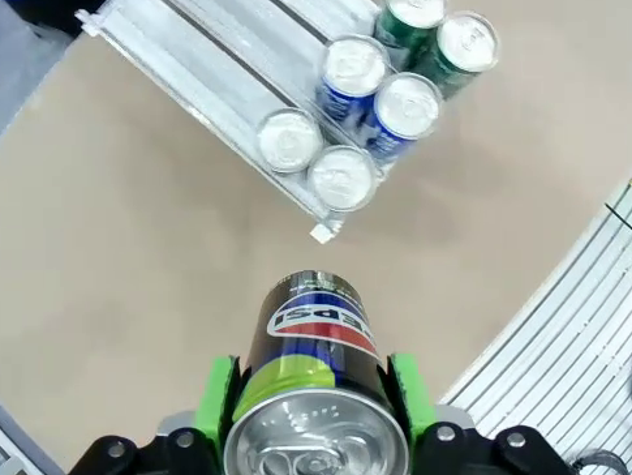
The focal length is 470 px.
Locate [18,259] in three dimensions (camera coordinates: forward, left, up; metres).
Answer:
(0.485, 0.357, -0.027)

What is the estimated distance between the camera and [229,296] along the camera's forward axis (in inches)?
19.30

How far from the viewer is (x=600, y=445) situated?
2.108 ft

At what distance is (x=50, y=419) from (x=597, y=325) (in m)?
0.790

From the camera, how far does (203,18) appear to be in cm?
47.2

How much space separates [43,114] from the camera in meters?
0.478

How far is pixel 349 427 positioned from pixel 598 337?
27.16 inches

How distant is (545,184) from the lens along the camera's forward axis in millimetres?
487

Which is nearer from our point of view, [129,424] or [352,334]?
[352,334]

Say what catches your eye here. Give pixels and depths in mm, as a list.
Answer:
- held can (317,366): 118 mm
- dispenser (211,33): 472 mm

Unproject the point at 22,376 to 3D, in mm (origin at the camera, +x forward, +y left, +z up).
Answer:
(491, 368, -175)

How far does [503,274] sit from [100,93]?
497mm

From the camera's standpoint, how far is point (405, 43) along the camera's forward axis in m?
0.374

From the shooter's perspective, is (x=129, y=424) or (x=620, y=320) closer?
(x=129, y=424)

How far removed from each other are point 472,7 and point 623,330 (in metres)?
0.545

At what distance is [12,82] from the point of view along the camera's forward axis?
4.372 feet

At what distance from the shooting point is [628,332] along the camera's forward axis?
0.633m

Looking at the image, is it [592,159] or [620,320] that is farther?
[620,320]
